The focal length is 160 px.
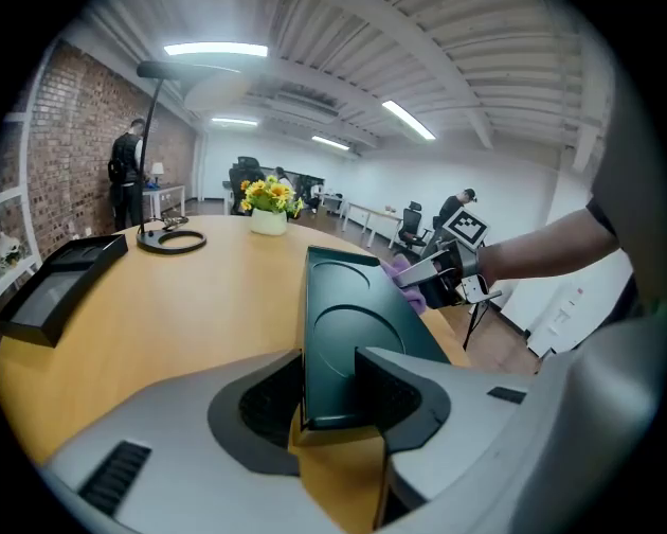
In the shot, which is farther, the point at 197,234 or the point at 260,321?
the point at 197,234

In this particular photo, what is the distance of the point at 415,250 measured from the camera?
3566 mm

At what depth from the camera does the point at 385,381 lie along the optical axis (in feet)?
0.244

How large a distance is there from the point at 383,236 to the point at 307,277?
4583 mm

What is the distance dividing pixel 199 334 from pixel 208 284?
11.0 centimetres

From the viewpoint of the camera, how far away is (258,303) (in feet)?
0.777

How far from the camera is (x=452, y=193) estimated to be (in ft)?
8.815

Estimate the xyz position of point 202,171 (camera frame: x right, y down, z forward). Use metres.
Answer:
(-4.006, -2.948, 3.613)

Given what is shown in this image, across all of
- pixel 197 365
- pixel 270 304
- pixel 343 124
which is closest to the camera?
pixel 197 365

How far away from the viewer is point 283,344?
0.184 meters

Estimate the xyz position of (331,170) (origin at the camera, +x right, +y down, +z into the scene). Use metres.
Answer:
(-0.049, -3.517, 5.257)

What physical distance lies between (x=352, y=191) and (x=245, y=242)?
5.616 metres

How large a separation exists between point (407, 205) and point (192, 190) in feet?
20.660

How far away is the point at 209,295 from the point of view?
21.8 centimetres

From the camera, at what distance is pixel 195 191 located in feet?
12.319

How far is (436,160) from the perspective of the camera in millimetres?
2822

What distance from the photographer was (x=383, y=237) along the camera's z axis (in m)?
4.429

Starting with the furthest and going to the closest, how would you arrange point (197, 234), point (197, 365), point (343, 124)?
1. point (343, 124)
2. point (197, 234)
3. point (197, 365)

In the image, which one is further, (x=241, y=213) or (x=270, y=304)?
(x=241, y=213)

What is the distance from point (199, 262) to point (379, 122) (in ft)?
15.252

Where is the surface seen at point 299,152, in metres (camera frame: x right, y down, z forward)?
(-1.132, -3.824, 4.558)

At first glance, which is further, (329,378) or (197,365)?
(197,365)

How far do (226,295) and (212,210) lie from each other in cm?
442.0
